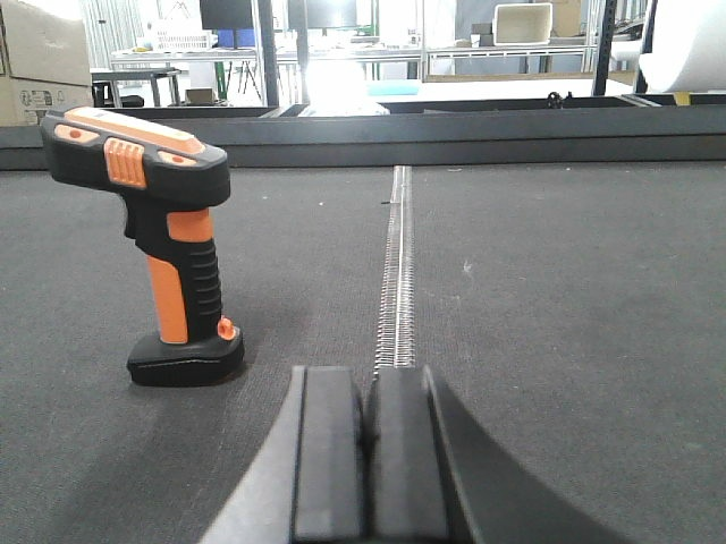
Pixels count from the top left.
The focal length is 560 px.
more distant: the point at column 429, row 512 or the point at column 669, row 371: the point at column 669, row 371
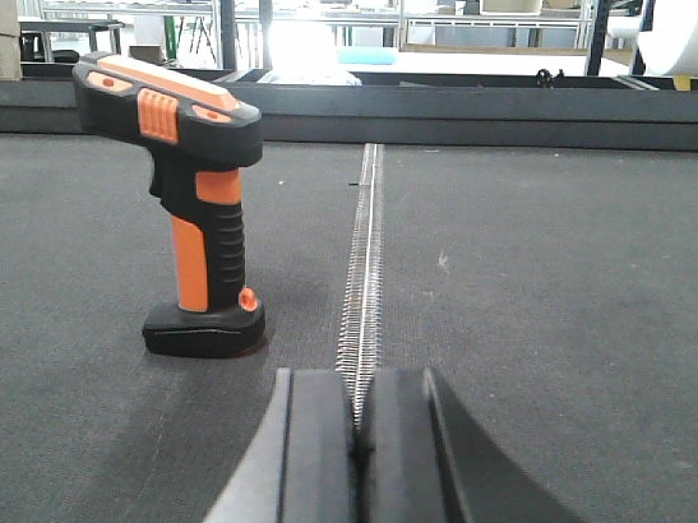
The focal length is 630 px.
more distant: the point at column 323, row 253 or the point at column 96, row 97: the point at column 323, row 253
